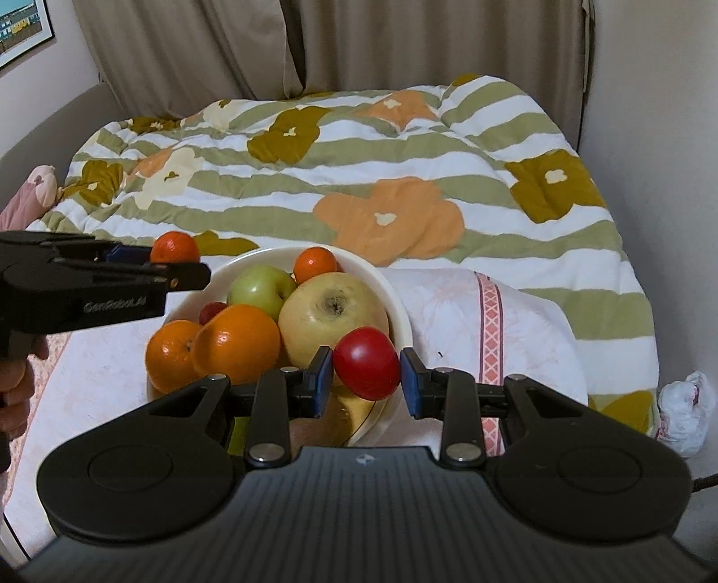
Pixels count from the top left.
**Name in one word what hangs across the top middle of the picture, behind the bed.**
Curtains

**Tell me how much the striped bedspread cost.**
Can't tell from the photo.

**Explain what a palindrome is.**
A palindrome is a word or phrase that reads the same forwards and backwards.

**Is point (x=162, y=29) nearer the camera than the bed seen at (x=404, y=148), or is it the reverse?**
The bed seen at (x=404, y=148).

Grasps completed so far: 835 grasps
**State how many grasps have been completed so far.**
835 grasps.

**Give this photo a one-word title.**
Gripping

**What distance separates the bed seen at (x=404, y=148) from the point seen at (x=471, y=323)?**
0.547 m.

